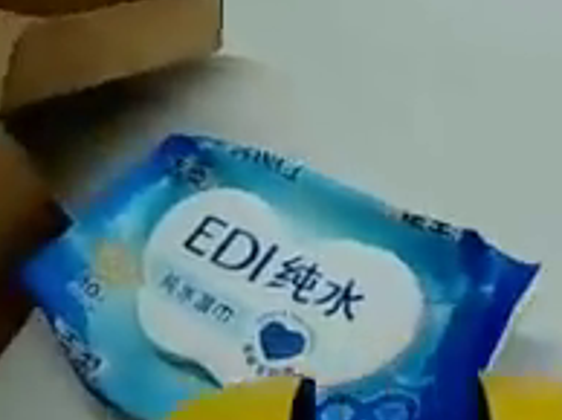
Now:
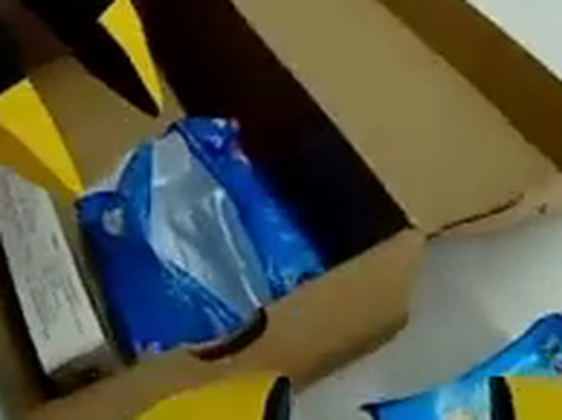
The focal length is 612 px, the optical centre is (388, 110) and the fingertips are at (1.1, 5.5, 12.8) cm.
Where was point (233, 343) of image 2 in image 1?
out of view
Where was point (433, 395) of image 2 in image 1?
[67, 239]
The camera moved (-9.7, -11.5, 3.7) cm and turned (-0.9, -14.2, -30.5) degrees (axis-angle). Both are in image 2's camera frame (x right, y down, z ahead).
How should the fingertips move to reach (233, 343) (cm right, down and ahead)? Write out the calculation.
In image 1: out of view, so can't triangulate
Estimated depth ≈ 18.4 cm
Right of the camera ≈ -5.0 cm
Down from the camera ≈ 7.6 cm
Offset = (right, down, depth) - fingertips = (-5.0, 7.6, 18.4) - (1.1, 5.5, 12.8) = (-6.1, 2.1, 5.6) cm
Between the fingers? no
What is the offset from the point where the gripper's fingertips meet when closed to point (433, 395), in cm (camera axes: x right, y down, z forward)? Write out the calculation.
In image 1: (67, 239)
Lens distortion: too large to triangulate
Estimated depth ≈ 20.6 cm
Right of the camera ≈ 1.6 cm
Down from the camera ≈ 10.4 cm
Offset = (right, down, depth) - fingertips = (1.6, 10.4, 20.6) - (1.1, 5.5, 12.8) = (0.5, 4.9, 7.8) cm
Between the fingers? no
